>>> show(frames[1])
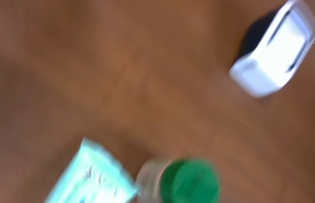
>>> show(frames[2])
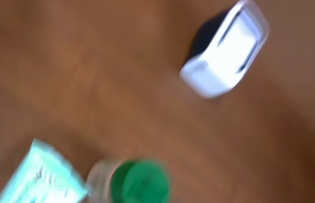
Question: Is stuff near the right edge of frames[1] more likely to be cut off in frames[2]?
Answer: No

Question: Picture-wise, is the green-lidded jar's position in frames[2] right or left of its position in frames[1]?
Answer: Left

